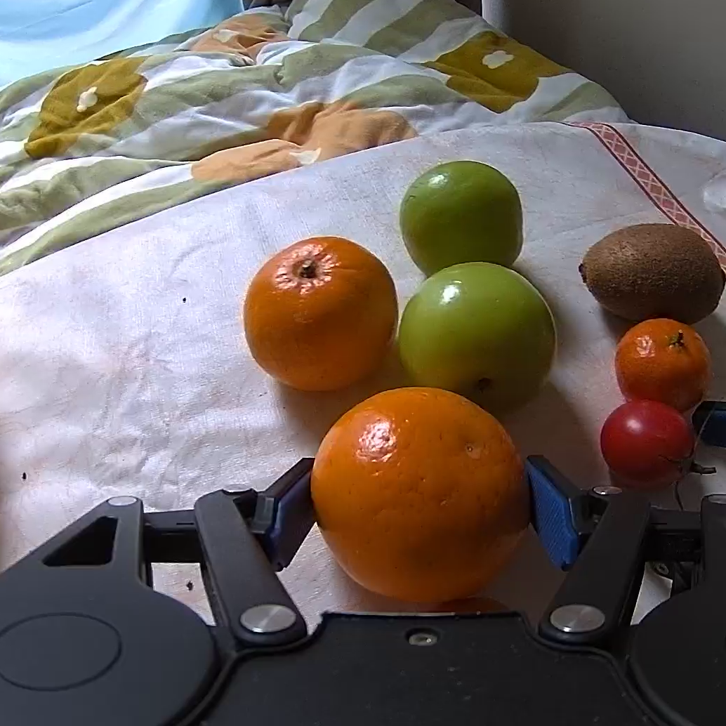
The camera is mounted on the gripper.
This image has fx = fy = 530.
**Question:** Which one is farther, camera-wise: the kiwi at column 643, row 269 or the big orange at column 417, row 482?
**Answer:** I'd go with the kiwi.

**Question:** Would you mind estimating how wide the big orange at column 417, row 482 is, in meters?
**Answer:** It measures about 0.052 meters.

